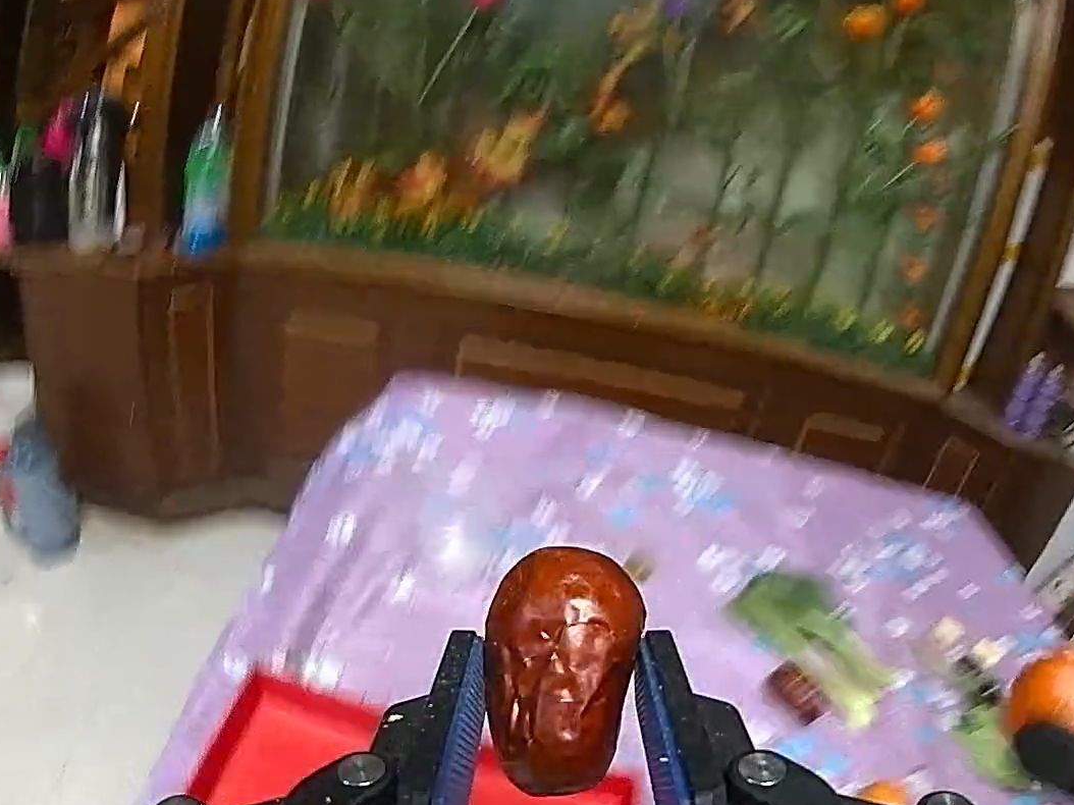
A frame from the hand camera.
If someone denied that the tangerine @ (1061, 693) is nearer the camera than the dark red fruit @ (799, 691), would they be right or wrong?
wrong

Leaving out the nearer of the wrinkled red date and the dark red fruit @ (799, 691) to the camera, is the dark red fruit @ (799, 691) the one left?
yes

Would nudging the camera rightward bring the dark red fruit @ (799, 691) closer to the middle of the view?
yes

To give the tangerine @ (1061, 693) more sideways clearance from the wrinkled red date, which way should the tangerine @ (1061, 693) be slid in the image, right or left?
right

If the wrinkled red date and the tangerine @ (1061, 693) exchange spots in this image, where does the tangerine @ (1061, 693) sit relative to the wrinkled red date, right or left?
left

